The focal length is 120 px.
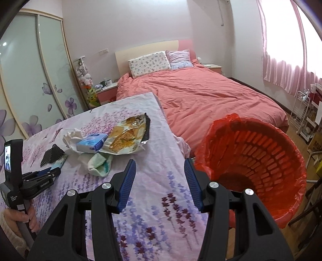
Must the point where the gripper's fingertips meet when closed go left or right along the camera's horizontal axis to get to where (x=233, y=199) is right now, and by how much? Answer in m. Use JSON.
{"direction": "right", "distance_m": 0.048}

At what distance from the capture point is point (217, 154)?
11.63 inches

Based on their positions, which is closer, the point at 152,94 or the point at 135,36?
the point at 152,94

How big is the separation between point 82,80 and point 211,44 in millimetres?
2663

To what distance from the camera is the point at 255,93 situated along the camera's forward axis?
0.889 m

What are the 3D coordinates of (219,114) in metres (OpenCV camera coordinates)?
(0.367, -0.108, 0.712)

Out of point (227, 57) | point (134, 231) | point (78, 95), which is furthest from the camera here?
point (227, 57)

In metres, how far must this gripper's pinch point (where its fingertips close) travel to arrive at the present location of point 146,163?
0.090

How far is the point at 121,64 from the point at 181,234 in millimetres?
2283

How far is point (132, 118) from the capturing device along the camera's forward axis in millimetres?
302

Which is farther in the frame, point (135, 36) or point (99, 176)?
point (135, 36)

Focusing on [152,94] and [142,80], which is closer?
[152,94]

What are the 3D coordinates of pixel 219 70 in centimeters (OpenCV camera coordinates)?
(116.6, -120.1, 202.8)

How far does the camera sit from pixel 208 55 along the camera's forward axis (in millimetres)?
2162

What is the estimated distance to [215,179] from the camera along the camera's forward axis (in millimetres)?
357

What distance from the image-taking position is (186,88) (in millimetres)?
1166

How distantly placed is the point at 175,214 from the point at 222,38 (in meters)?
3.140

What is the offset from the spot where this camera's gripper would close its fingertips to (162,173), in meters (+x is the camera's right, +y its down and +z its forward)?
(0.002, 0.032, 0.062)

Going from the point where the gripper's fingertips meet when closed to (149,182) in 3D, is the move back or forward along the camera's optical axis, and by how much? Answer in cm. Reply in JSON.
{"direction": "forward", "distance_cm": 5.3}

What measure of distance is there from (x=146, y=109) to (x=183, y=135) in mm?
310

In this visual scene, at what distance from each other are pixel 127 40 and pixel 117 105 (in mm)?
2006

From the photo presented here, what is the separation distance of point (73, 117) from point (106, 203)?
54.6cm

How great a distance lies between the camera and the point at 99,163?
0.690ft

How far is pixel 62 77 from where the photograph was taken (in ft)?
4.400

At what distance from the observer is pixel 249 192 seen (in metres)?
0.060

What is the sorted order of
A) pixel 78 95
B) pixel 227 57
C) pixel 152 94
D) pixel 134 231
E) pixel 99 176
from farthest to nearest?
pixel 227 57
pixel 78 95
pixel 152 94
pixel 99 176
pixel 134 231

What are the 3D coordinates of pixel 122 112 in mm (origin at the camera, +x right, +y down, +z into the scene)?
(-125, -60, 389)
